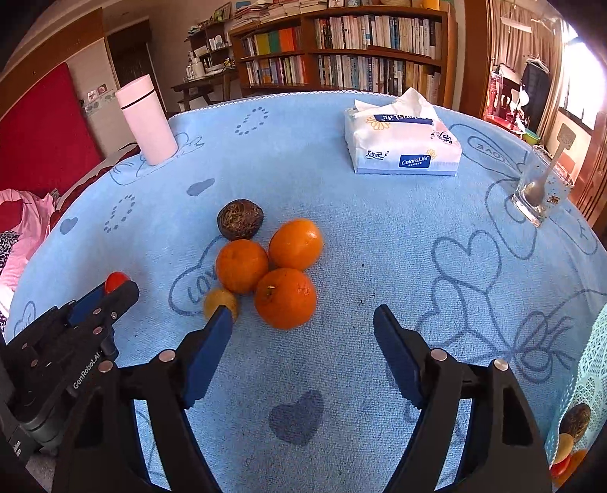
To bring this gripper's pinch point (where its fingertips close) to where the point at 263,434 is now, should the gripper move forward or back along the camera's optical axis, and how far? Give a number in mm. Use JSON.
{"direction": "back", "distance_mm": 24}

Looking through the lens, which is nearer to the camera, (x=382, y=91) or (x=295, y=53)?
(x=382, y=91)

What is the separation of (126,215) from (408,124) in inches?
13.74

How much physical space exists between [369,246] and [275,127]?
247 millimetres

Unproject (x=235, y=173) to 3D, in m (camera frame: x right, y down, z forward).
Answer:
(-0.076, -0.088, 0.258)

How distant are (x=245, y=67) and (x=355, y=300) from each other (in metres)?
2.084

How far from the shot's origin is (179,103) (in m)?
2.428

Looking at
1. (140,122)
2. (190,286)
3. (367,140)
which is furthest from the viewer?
(140,122)

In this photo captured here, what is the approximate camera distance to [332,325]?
0.145 meters

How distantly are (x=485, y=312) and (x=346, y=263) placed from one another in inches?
4.59

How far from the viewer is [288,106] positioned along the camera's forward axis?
1.089ft

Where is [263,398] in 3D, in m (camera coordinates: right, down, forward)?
(-0.022, 0.091, 0.120)

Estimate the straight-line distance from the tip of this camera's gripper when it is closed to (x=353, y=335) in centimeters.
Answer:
3.9

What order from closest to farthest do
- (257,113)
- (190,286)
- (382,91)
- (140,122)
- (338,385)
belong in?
(338,385) < (190,286) < (140,122) < (257,113) < (382,91)

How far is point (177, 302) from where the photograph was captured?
0.545 feet

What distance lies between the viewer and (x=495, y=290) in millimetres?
135

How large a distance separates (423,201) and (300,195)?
0.394 feet

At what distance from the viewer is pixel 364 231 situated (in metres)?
0.185

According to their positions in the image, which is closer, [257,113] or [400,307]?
[400,307]

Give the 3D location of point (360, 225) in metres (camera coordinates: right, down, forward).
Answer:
(0.050, -0.019, 0.189)

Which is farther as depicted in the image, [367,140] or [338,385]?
[367,140]

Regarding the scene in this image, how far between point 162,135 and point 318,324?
1.228ft

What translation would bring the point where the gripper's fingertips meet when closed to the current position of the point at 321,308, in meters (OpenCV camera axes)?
(0.013, 0.004, 0.024)

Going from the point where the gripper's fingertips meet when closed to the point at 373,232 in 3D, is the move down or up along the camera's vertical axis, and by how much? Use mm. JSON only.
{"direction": "up", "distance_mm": 50}

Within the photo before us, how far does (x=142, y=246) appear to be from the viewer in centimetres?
20.6

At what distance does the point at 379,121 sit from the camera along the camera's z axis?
20.8 cm

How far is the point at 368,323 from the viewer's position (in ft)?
0.466
